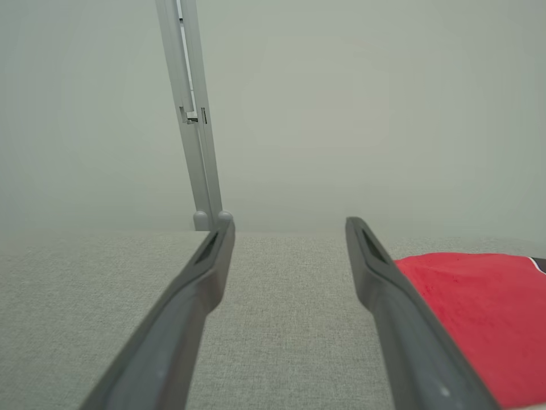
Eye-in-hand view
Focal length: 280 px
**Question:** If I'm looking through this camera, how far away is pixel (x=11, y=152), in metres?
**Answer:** 0.730 m

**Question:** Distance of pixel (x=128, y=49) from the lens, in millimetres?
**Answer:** 582 mm

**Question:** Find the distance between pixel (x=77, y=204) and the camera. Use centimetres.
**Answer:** 78.5 cm

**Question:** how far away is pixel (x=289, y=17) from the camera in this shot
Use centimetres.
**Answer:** 52.5 cm

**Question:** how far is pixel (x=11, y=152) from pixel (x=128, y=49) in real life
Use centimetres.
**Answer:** 45.7 cm

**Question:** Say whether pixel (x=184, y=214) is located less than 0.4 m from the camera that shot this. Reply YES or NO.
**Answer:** NO

